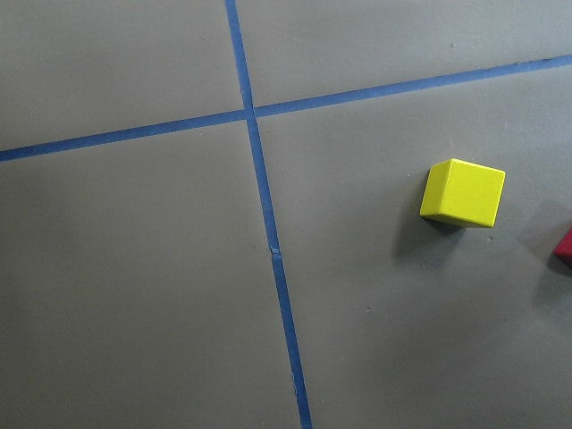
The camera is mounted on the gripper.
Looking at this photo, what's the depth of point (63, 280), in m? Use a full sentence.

Measured from the camera, point (63, 280) is 0.384 m away.

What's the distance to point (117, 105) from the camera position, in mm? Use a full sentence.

Looking through the camera, point (117, 105) is about 390 mm away.

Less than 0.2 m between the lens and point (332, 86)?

No

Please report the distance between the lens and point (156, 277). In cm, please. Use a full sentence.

In camera coordinates, point (156, 277) has a depth of 38.7 cm.

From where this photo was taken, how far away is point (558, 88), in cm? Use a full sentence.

Looking through the camera, point (558, 88) is about 40.5 cm away.

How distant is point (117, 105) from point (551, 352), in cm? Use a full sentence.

A string stretched from point (551, 352) to point (117, 105) would measure 47.5 cm.

